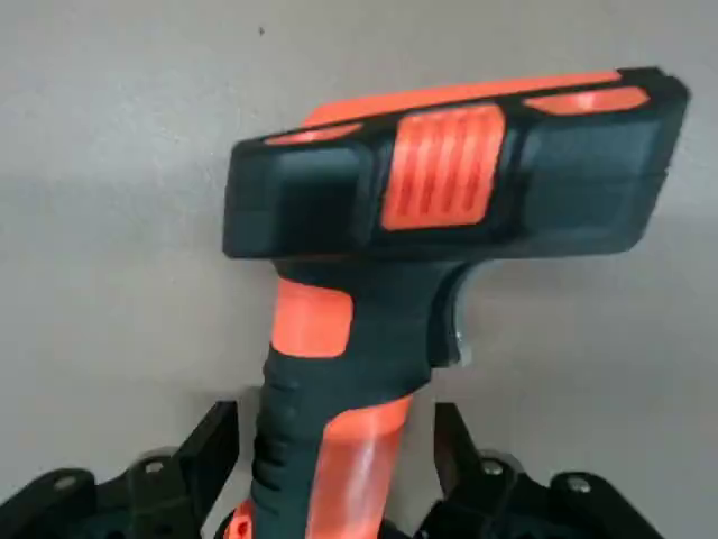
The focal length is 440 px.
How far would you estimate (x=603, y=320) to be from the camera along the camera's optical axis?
0.16 meters

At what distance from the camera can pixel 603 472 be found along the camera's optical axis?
17.6 centimetres

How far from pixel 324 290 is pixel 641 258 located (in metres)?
0.12

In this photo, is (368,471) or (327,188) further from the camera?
(368,471)

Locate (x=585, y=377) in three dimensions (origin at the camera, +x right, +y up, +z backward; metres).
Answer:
(0.087, -0.040, -0.168)

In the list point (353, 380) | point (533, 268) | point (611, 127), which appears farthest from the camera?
point (533, 268)

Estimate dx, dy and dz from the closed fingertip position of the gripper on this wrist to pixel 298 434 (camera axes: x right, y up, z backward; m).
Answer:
(-0.008, 0.008, 0.039)

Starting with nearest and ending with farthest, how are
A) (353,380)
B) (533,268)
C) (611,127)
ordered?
(611,127) → (353,380) → (533,268)

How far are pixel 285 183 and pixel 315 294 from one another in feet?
0.09

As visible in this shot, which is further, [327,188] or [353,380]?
[353,380]

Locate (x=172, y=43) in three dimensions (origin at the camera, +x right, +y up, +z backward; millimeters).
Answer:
(-62, 77, -143)

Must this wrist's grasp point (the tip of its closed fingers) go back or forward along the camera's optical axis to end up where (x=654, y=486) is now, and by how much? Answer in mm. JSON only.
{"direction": "forward", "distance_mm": 22}

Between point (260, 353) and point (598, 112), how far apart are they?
131 mm

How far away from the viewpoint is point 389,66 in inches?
5.73

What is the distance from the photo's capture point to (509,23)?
0.14 m

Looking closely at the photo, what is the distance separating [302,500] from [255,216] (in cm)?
8.2

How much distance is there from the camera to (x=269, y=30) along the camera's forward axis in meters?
0.14

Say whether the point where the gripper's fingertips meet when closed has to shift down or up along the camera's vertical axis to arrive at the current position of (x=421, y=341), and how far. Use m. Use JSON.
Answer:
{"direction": "up", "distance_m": 0.034}

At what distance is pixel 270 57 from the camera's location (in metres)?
0.14

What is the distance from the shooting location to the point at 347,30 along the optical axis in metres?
0.14

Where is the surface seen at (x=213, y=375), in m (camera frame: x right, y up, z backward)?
(-0.056, -0.038, -0.165)

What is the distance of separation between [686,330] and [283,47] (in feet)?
0.59

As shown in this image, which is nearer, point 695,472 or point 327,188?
point 327,188

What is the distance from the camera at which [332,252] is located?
0.10 meters

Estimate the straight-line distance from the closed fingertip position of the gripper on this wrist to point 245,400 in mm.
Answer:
38

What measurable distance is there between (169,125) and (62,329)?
0.282 ft

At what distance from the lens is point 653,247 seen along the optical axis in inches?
6.26
